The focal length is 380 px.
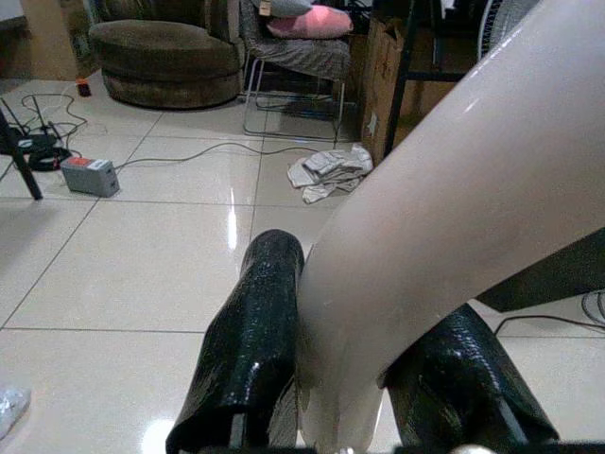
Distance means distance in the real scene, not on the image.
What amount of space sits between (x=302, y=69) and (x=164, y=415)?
1272mm

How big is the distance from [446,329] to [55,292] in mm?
1074

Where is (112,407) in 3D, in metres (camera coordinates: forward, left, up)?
(0.716, 0.360, -0.347)

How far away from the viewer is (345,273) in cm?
5.9

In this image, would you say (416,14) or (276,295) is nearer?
(276,295)

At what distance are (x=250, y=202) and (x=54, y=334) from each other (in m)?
0.643

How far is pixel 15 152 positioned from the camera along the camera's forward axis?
111.0 cm

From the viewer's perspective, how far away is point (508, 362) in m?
0.062

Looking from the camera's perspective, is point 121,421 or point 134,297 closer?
point 121,421

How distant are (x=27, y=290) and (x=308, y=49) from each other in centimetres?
120.6

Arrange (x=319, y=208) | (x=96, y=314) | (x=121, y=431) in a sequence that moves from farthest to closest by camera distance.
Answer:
(x=319, y=208)
(x=96, y=314)
(x=121, y=431)

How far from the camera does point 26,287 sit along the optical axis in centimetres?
93.2

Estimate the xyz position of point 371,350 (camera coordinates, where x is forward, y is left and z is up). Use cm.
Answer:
(6.2, -1.1, -2.1)

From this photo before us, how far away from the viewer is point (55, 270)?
97.4 centimetres

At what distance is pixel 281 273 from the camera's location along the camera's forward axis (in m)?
0.070

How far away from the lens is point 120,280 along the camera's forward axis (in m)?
0.962

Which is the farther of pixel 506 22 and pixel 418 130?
pixel 506 22

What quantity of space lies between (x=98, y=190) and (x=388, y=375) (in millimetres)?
1355

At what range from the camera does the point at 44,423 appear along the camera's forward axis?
0.687 metres

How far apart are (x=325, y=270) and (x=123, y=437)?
0.789 m

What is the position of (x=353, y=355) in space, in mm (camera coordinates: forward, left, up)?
(63, -8, -22)

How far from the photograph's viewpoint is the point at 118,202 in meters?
1.222

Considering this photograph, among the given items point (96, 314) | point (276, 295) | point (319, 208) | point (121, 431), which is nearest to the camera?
point (276, 295)
